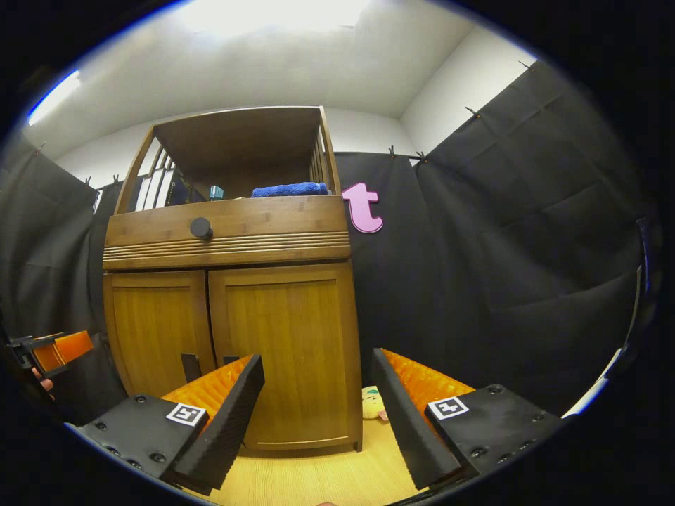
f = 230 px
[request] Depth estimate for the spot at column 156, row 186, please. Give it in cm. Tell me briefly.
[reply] I'd estimate 42.2 cm.
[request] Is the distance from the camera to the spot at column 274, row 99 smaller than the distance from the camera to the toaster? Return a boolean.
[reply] This photo doesn't show any toaster.
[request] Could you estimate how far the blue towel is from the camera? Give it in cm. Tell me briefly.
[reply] Close to 45.5 cm.
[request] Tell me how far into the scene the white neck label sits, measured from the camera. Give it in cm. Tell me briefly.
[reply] I don't see a white neck label.
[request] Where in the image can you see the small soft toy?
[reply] column 371, row 404
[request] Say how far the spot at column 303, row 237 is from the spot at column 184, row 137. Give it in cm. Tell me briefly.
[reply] ~63.5 cm
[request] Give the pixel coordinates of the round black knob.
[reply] column 202, row 228
